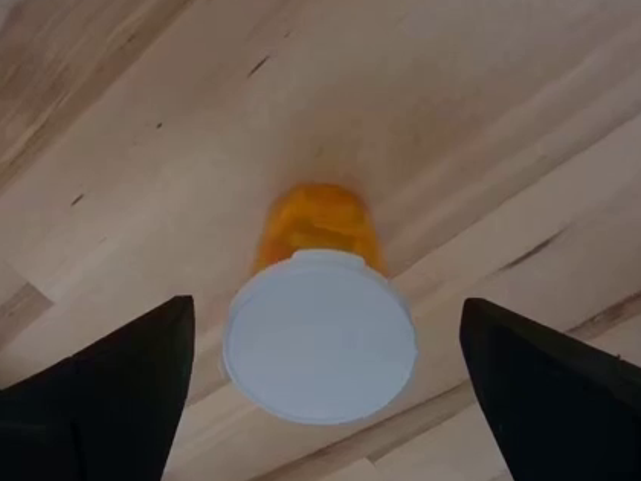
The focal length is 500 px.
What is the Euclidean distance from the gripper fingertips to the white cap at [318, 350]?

approximately 0.007 meters

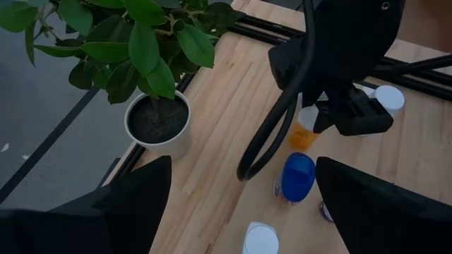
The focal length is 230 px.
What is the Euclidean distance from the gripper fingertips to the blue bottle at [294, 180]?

approximately 0.207 meters

